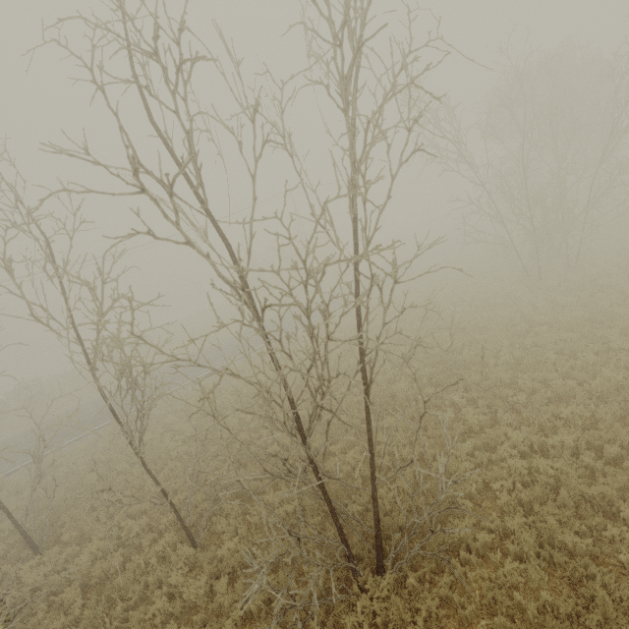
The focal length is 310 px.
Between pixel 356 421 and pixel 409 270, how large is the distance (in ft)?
73.1

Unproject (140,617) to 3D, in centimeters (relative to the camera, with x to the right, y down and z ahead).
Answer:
(-400, 696, 722)

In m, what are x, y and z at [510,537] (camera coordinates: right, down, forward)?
(4.08, 4.64, 6.55)

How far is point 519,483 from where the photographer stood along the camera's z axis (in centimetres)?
750

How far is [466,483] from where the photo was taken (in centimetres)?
775

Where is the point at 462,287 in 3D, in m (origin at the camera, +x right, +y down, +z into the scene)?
(10.15, -1.85, 21.58)

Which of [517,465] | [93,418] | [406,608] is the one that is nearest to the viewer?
[406,608]

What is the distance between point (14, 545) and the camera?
10.6 m

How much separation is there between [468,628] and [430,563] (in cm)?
105

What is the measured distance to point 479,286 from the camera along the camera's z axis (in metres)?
19.9

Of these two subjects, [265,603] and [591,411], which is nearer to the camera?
[265,603]

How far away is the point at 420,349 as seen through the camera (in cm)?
1479

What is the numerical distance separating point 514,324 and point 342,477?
10.8 meters

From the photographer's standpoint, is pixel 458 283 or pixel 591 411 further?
pixel 458 283

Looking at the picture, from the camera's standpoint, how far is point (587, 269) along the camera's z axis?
16.6 m

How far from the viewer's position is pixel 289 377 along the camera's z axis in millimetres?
16578

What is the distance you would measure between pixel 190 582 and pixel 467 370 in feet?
35.1

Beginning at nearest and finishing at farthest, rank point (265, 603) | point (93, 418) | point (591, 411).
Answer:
point (265, 603), point (591, 411), point (93, 418)

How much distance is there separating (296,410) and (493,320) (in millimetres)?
13002

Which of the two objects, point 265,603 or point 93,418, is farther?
point 93,418

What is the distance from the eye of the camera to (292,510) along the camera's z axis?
8.31m

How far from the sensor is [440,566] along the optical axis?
644 centimetres
